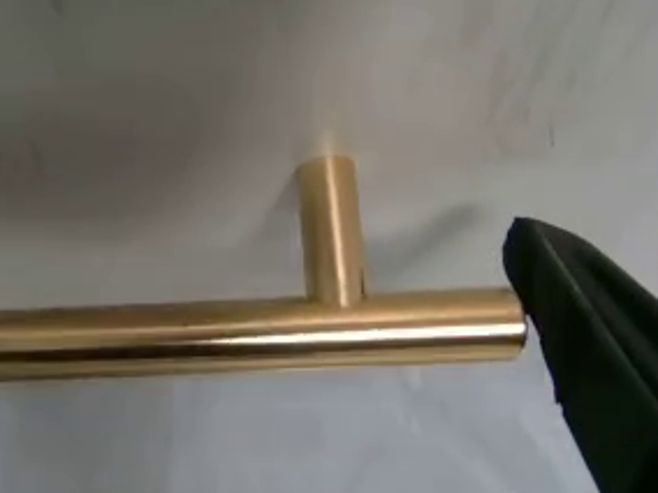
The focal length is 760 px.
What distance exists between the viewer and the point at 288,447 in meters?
0.524

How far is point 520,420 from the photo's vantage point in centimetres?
56.0

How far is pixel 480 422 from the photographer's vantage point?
55.5 cm

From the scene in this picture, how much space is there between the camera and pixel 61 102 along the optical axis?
0.172m

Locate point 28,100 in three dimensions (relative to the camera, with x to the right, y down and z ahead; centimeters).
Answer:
(-7.0, -3.5, 16.7)

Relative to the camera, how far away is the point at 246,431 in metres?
0.521

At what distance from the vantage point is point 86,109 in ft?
0.580

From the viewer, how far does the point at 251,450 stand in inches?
20.41

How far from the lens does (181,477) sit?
503mm

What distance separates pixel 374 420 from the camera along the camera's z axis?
1.774 ft
